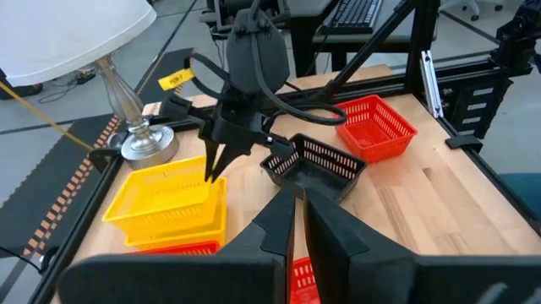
**Question:** Gripper stays still; the yellow basket near 155,186 moves. Left or right in the image to align?
**Answer:** right

**Question:** Taking the black basket near 319,168 as the fixed target, in which direction, right or left, must the yellow basket near 155,186 travel within the frame?
**Answer:** right

**Question:** Is the gripper's fingertip position past the yellow basket near 155,186 after moving 200 millimetres forward?
**Answer:** no

**Question:** Will the fingertips go beyond the black basket near 319,168 if the gripper is pushed forward 200 millimetres?
**Answer:** no

